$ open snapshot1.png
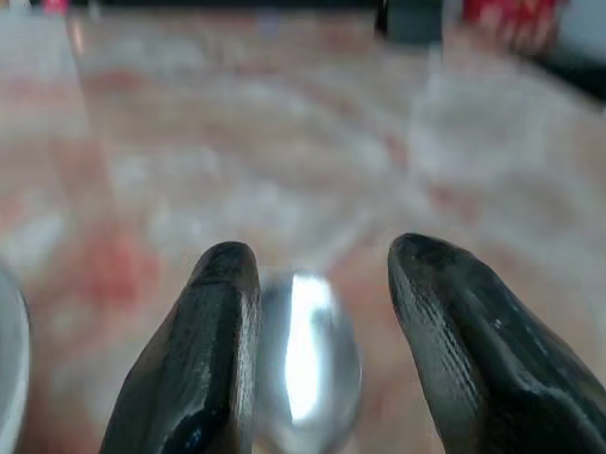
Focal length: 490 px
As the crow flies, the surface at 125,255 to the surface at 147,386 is 17 cm.
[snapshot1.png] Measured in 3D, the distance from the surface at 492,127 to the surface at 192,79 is 26 cm.
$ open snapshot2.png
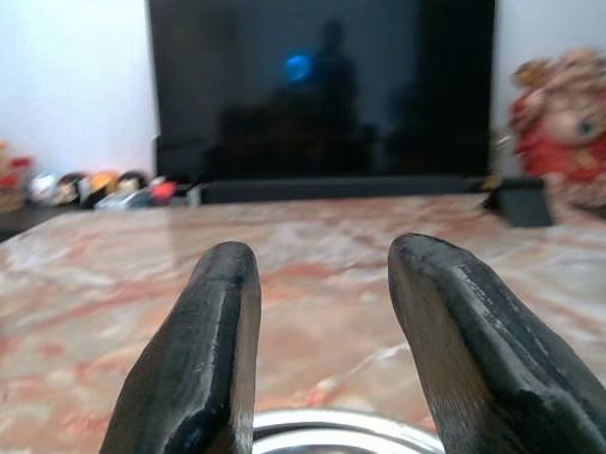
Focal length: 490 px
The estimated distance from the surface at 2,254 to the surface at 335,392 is 55 cm.
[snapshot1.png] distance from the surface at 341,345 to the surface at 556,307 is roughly 11 cm
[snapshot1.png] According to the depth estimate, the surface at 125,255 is 22 cm from the camera.
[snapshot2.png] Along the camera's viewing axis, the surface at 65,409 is 32 cm out.
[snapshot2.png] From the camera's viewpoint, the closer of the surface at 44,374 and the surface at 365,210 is the surface at 44,374.
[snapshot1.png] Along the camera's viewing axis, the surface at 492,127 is 37 cm out.
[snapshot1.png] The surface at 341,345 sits 14 cm from the camera.
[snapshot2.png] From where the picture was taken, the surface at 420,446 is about 21 cm away.
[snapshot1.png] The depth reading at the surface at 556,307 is 21 cm.
